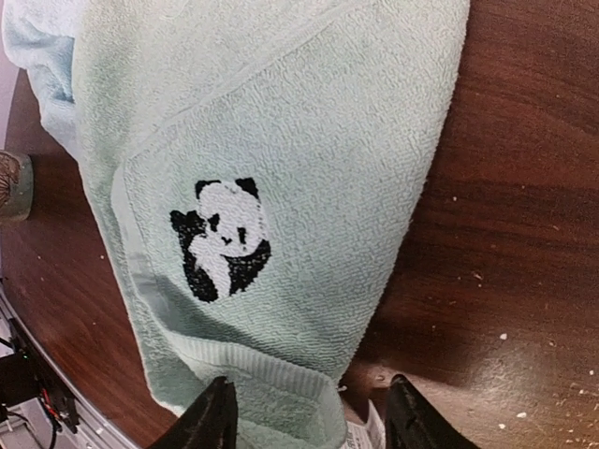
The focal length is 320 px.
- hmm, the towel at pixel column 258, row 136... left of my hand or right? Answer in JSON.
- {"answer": "left"}
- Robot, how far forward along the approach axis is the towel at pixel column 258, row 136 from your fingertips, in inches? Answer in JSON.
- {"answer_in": 2.6}
